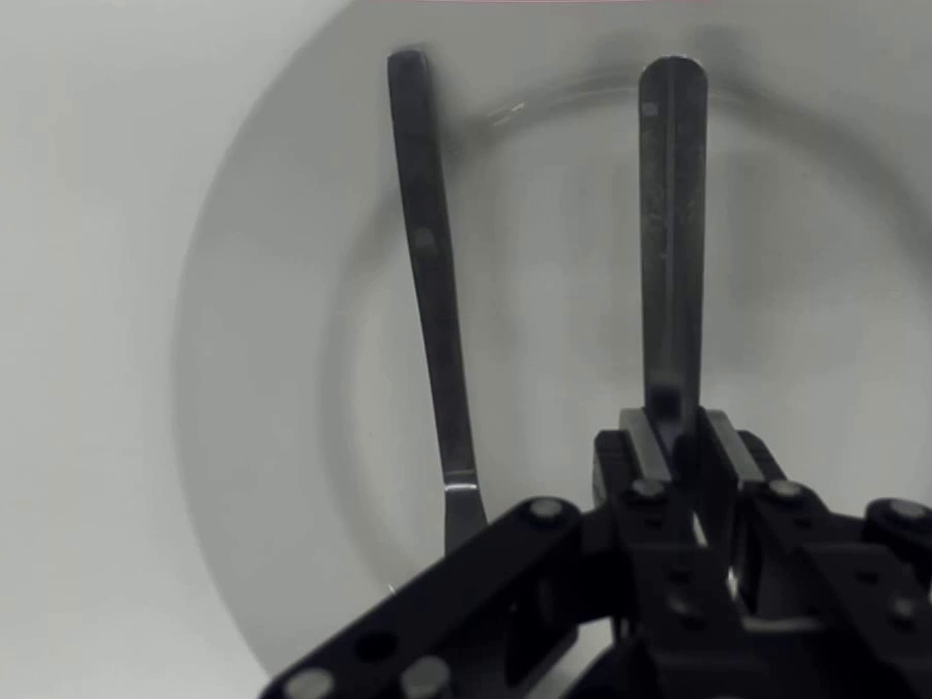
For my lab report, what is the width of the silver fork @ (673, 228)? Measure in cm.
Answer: Something like 1.4 centimeters.
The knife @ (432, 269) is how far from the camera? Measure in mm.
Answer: Somewhere near 185 millimeters.
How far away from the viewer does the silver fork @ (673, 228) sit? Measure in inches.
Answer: Depth: 6.4 inches.
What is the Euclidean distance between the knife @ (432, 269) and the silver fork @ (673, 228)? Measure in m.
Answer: About 0.063 meters.
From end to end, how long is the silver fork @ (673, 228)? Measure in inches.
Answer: About 3.5 inches.
